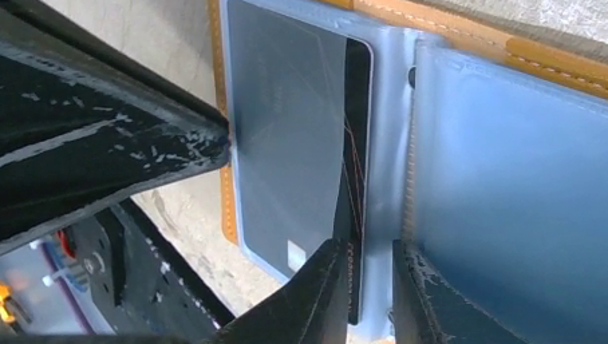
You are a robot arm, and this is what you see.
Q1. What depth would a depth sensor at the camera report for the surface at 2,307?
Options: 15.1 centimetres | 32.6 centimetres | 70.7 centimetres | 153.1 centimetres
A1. 70.7 centimetres

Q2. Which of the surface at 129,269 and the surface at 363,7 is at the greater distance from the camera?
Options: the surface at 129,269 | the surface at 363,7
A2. the surface at 129,269

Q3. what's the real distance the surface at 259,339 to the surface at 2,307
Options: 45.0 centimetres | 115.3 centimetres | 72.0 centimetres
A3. 72.0 centimetres

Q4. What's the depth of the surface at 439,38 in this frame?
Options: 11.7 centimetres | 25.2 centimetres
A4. 11.7 centimetres

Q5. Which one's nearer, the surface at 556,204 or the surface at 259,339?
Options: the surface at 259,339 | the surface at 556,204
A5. the surface at 259,339

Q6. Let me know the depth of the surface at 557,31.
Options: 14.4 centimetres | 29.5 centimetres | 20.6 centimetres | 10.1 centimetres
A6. 10.1 centimetres

